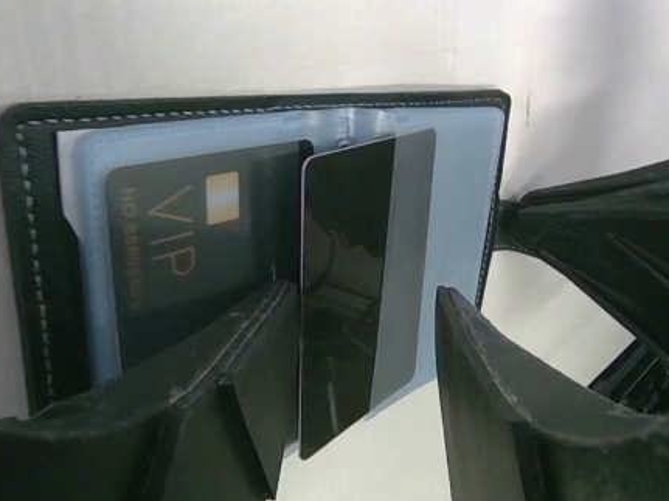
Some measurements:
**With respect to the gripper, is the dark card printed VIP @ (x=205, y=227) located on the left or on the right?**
left

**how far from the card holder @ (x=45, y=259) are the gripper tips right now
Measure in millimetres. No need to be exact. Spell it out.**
seventy millimetres

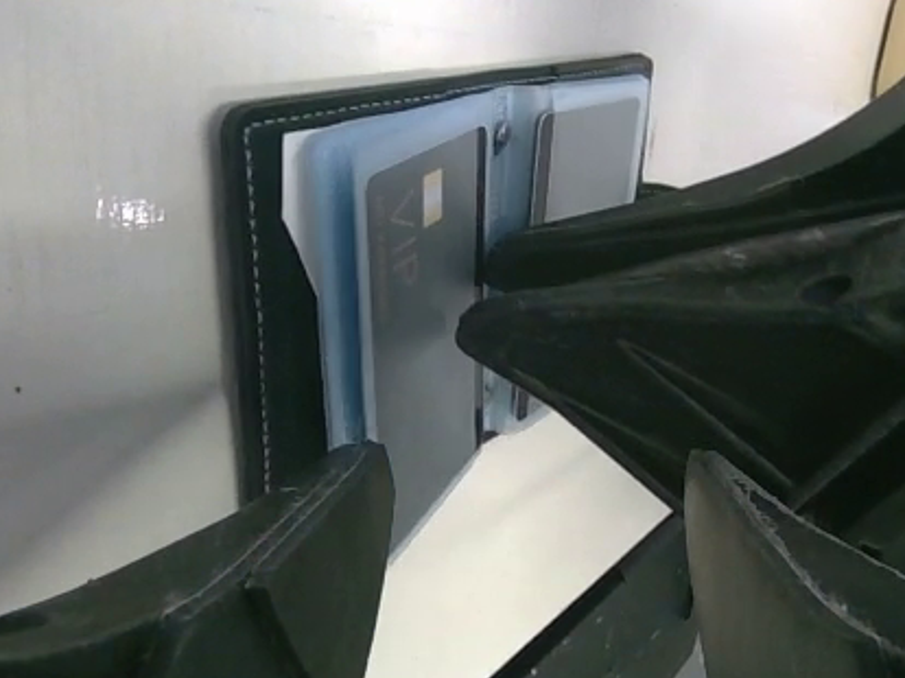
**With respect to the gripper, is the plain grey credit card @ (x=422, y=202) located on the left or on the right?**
left

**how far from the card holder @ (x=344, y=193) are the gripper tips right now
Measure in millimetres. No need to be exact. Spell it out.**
sixty millimetres

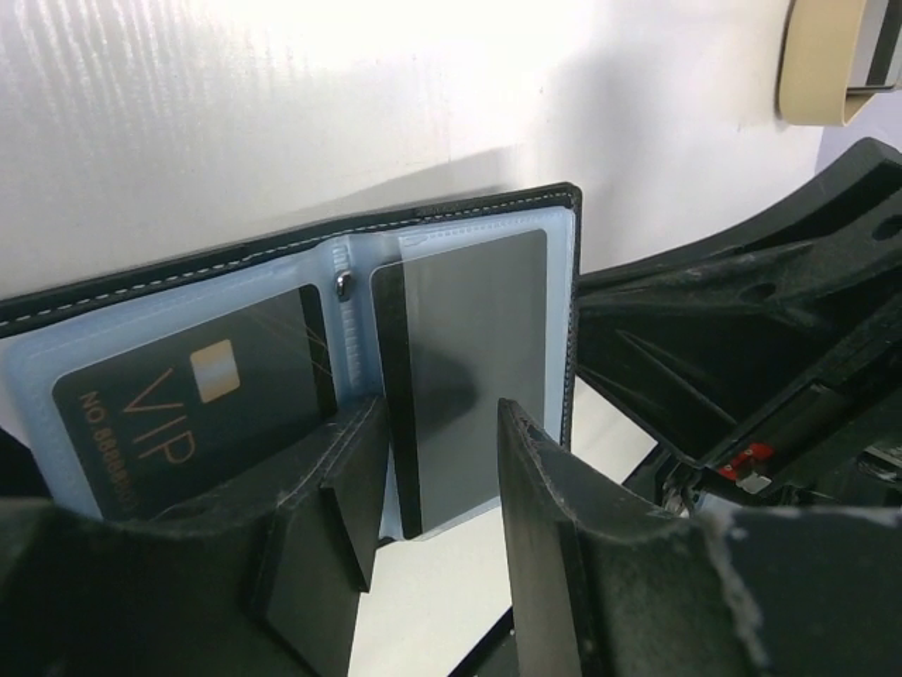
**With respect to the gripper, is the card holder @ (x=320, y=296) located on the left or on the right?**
left

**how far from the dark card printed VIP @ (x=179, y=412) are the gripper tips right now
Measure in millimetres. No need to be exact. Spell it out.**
sixty-six millimetres

